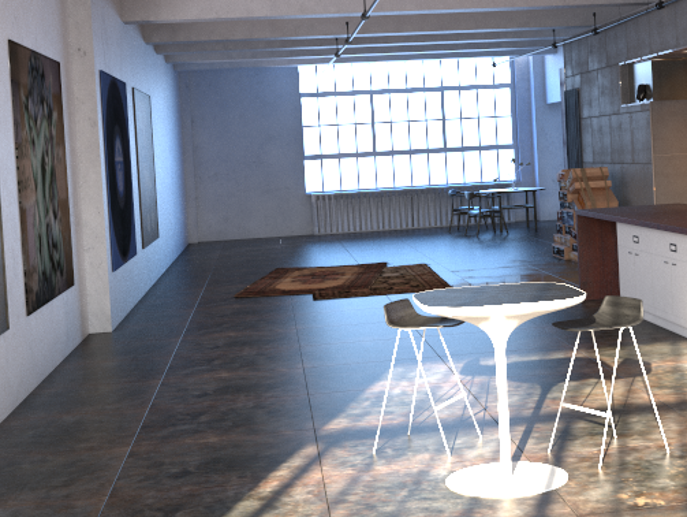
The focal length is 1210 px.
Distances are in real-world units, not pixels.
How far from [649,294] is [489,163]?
15.5 m

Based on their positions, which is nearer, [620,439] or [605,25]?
[620,439]

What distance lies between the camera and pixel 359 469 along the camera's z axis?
6583 mm

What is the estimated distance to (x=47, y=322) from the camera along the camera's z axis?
10430 millimetres

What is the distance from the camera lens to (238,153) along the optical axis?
2558cm

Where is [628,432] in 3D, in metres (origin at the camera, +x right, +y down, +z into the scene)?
(1.65, 1.01, 6.91)

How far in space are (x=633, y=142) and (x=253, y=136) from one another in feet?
36.6

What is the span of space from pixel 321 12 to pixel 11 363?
25.4 feet

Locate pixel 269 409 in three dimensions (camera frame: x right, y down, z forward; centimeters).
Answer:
(-49, 101, 831)

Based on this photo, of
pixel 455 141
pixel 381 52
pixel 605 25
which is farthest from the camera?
pixel 455 141

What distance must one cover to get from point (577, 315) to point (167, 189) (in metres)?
10.6

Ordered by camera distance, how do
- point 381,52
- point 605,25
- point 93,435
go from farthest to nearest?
point 381,52 > point 605,25 > point 93,435

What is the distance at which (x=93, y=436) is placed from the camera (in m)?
7.89

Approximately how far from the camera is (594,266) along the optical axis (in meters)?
12.6

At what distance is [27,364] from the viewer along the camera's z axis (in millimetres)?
9558

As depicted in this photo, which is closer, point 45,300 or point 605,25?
point 45,300

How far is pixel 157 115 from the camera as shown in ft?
64.3

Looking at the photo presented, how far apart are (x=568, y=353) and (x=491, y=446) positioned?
9.58 ft

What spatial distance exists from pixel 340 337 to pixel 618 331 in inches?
101

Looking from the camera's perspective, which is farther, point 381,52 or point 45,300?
point 381,52

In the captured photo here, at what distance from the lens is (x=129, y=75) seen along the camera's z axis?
1567 centimetres

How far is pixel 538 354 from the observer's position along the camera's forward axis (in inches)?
379

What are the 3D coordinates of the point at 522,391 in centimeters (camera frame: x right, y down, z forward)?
(123, 91, 827)
